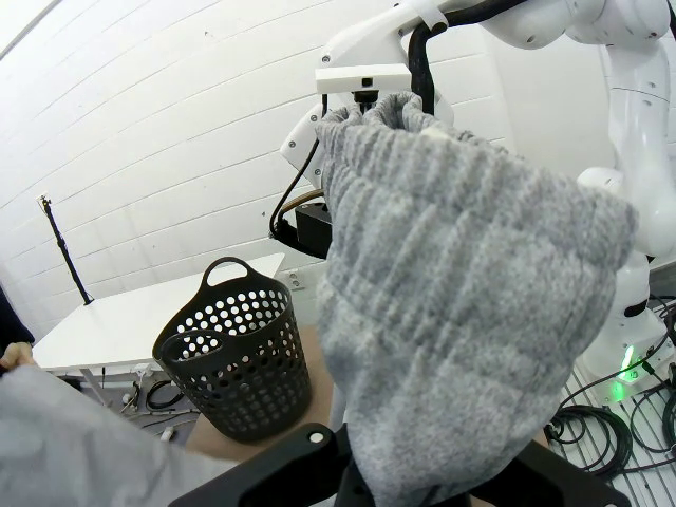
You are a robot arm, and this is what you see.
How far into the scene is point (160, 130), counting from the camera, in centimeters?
about 162.0cm
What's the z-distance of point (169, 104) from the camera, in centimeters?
about 156.9cm
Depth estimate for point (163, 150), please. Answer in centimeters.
about 165.6cm
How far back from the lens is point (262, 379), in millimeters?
about 535mm
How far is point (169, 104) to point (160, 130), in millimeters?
about 137mm
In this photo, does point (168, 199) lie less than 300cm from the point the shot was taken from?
yes
